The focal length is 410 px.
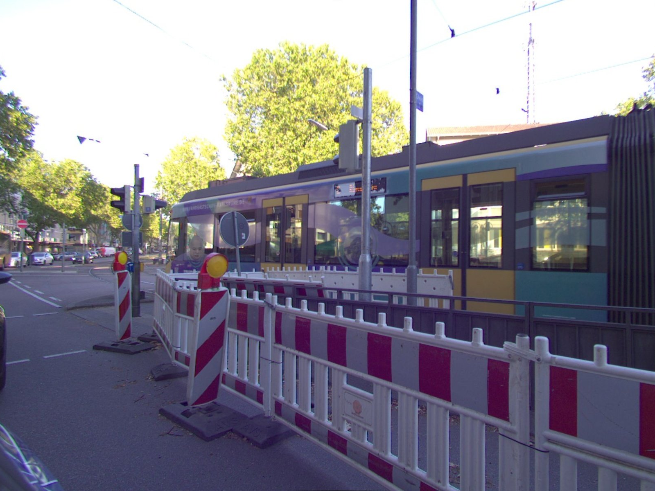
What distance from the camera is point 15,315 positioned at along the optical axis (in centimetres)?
993

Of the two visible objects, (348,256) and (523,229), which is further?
(348,256)

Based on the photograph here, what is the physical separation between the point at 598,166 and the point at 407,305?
3.08 meters

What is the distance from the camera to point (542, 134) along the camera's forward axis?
5.76 m

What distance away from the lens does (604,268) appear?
5.07 metres

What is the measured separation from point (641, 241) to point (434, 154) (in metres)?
3.22

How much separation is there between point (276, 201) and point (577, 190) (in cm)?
596

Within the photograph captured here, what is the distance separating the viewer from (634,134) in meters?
4.85

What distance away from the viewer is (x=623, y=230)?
4.96 metres

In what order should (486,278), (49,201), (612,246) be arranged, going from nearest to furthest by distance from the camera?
(612,246) < (486,278) < (49,201)

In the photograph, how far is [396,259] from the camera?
23.2ft

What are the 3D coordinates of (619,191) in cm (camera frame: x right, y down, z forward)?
(369, -67, 503)

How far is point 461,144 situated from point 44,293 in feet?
49.8

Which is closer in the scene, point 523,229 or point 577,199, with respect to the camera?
point 577,199

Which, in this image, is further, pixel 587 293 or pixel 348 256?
pixel 348 256

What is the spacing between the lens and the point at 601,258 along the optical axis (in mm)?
5065

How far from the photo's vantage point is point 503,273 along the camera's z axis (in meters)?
5.83

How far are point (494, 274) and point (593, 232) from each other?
1.37 m

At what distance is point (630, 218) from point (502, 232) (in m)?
1.52

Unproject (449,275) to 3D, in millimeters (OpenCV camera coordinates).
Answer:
(1929, 462, 6382)

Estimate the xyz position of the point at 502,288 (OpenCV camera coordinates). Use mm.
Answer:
(2532, 607, 5812)

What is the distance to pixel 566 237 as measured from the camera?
209 inches

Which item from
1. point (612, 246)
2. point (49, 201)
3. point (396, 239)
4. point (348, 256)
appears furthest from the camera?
point (49, 201)
